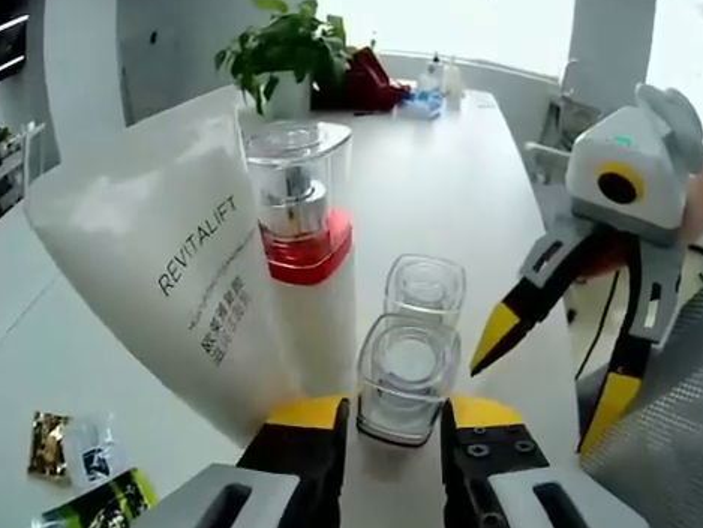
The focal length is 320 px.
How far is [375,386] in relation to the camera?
0.092 m

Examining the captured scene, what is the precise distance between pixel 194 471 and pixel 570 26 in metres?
2.510

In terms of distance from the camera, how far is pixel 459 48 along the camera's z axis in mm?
1704

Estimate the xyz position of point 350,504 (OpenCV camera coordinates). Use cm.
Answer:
(-0.5, 13.7, 14.4)

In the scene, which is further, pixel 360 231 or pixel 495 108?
pixel 495 108

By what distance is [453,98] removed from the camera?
1.019 metres

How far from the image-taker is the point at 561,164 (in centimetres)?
132.0

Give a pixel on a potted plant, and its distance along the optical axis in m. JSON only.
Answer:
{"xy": [285, 56], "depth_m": 0.648}

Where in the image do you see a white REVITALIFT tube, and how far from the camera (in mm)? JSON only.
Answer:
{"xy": [168, 269], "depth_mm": 56}

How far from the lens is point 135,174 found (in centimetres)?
4.7

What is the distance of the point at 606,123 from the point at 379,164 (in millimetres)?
412

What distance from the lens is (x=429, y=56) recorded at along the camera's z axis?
1.781m

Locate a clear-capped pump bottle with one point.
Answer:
(300, 224)

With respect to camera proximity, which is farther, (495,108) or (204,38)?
(204,38)

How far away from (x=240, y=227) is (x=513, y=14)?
2.354 meters

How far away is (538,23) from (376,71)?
164.1cm

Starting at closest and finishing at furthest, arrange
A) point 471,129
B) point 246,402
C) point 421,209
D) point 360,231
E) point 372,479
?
point 246,402 < point 372,479 < point 360,231 < point 421,209 < point 471,129

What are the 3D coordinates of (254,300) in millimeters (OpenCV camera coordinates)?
(-28, 11, 88)

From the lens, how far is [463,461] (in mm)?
63

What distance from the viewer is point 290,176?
97 mm
